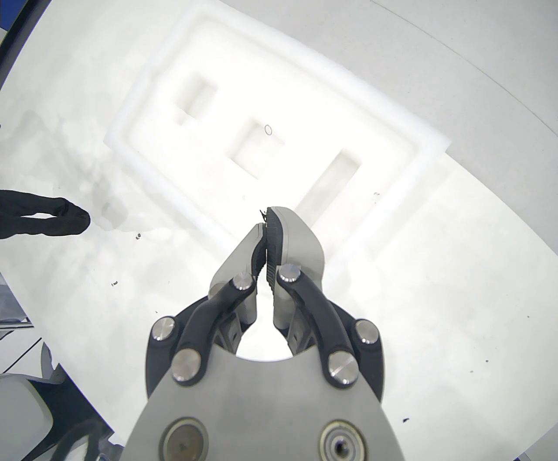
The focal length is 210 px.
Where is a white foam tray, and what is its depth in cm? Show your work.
Pixel: (235, 120)
Opposite edges: (207, 234), (328, 60)
Apparent size = √((328 - 207)² + (234 - 60)²) = 212 px
True size ≈ 20.5 cm
Depth = focal length × true size / apparent size = 210 × 20.5 / 212 = 20.3 cm
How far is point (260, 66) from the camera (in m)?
0.20
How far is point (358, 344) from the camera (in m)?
0.07
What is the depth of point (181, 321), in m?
0.08
